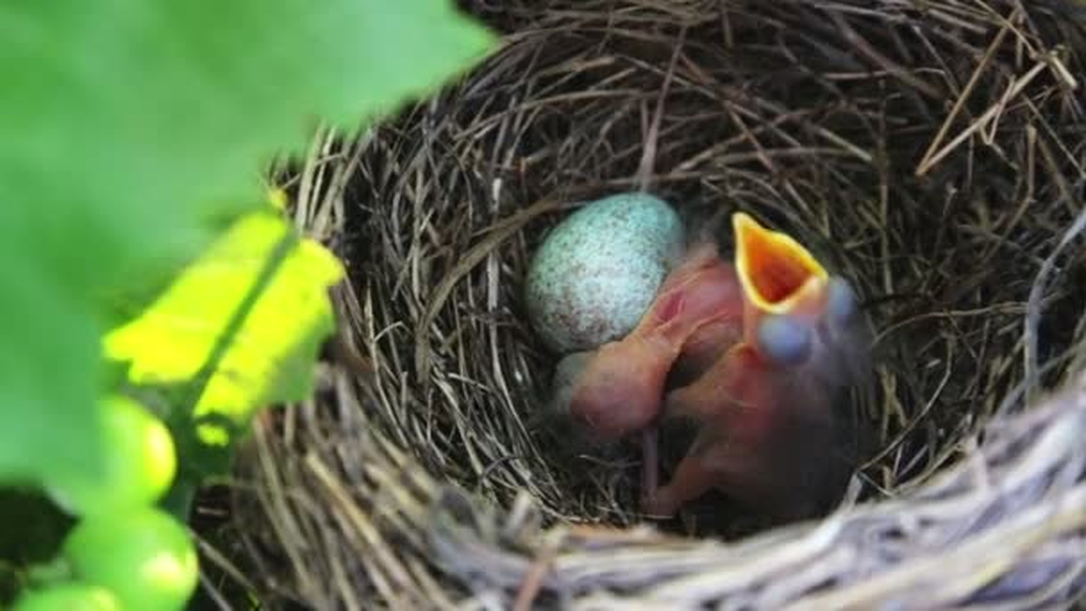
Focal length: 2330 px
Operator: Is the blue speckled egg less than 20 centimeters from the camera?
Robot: no
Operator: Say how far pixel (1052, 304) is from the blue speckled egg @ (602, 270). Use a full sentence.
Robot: A string stretched from pixel (1052, 304) to the blue speckled egg @ (602, 270) would measure 6.6 centimeters.
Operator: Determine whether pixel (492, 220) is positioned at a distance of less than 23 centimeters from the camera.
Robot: no
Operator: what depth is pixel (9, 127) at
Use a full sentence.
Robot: The distance from the camera to pixel (9, 127) is 21.9 centimeters.
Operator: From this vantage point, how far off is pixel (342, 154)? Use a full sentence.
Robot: By my estimate, pixel (342, 154) is 31.2 centimeters from the camera.
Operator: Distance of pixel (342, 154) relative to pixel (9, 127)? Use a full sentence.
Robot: As the crow flies, pixel (9, 127) to pixel (342, 154) is 9.5 centimeters.
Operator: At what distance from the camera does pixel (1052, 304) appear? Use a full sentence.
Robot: From where the picture was taken, pixel (1052, 304) is about 31.8 centimeters away.
